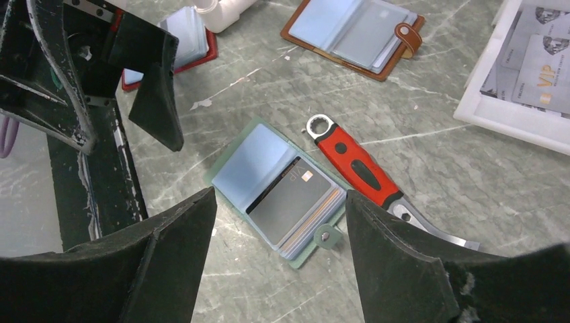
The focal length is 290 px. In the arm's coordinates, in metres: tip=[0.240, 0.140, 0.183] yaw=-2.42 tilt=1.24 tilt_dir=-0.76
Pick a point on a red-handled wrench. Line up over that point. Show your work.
Red-handled wrench: pixel (353, 165)
Where the gripper would land: (318, 228)
Error right in the picture ≈ 0.035 m
Error up in the picture ≈ 0.067 m
Picture right, in the arm's axes = (cos(yaw), sin(yaw)) = (cos(-2.42), sin(-2.42)) = (-0.751, -0.661)
Picture up, in the arm's axes = (-sin(yaw), cos(yaw)) = (0.661, -0.751)
Move = error right × picture right + error up × picture up = 0.035 × (-0.751, -0.661) + 0.067 × (0.661, -0.751) = (0.018, -0.073) m
New position = tip + move = (0.240, 0.140) + (0.018, -0.073) = (0.258, 0.067) m
Distance to move = √(0.018² + (-0.073)²) = 0.075 m
Lined up before moving (within 0.02 m)? 0.075 ≥ 0.02, so no
